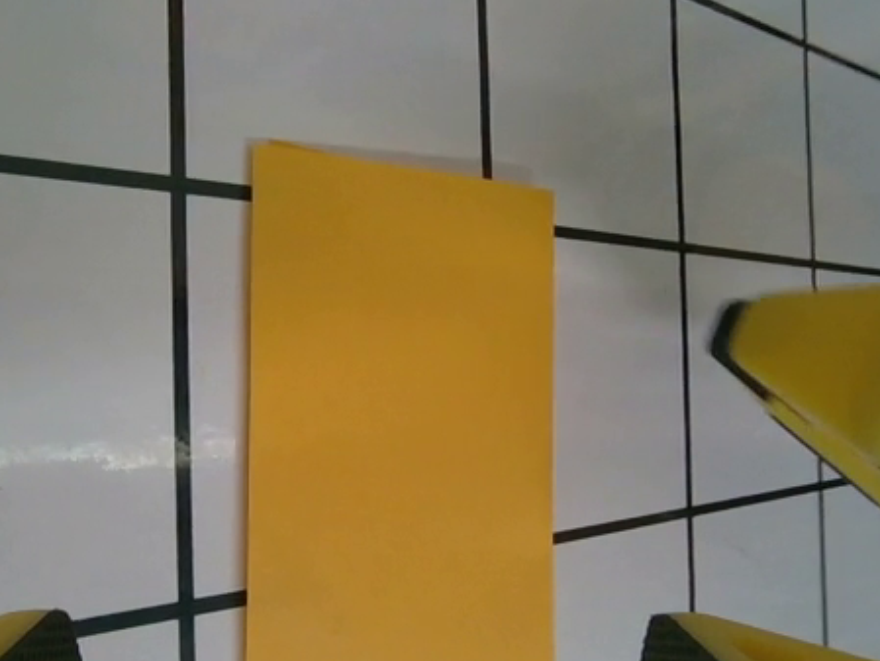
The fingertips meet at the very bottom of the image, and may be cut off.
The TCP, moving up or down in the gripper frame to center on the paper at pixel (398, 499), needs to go 0.057 m down.
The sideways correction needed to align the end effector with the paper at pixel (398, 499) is 0.012 m to the right.
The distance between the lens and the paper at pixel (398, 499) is 0.216 m.
